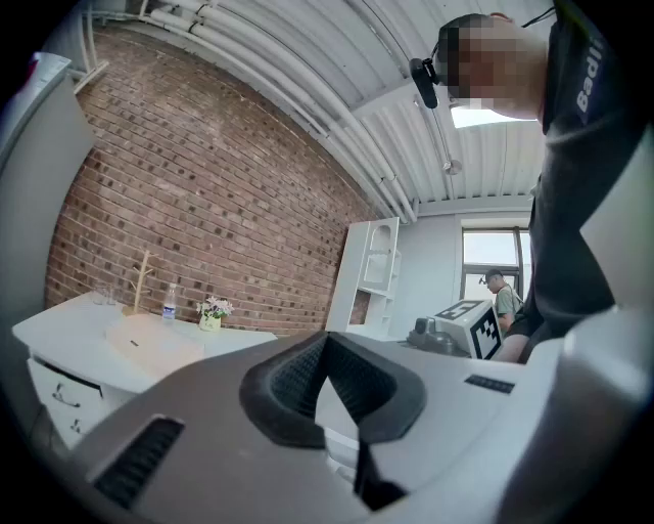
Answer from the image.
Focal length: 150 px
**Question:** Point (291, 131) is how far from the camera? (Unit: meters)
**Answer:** 1.159 m

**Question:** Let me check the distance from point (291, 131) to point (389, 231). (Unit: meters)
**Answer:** 1.289 m

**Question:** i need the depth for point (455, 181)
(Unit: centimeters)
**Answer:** 168.1 cm

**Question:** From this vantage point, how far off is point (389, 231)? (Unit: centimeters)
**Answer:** 131.9 cm

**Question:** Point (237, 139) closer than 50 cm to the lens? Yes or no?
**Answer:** no

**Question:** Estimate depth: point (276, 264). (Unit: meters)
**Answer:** 1.137 m

